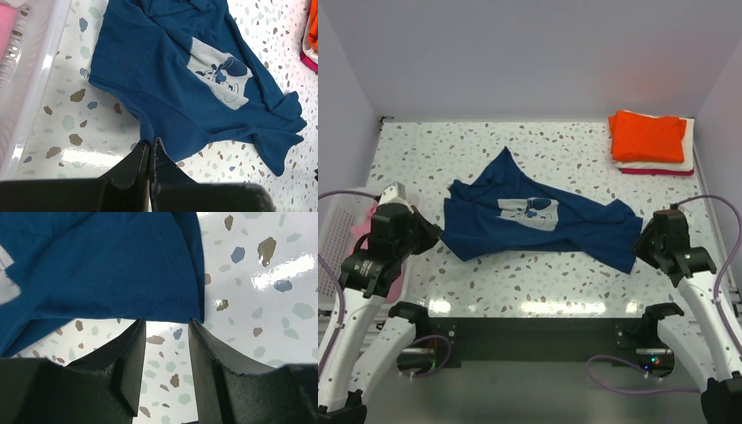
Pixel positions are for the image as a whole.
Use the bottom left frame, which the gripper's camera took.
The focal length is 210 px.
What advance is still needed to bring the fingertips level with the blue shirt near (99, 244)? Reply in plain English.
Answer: 11.7 cm or so.
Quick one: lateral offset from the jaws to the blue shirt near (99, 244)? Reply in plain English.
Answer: 7.7 cm left, more or less.
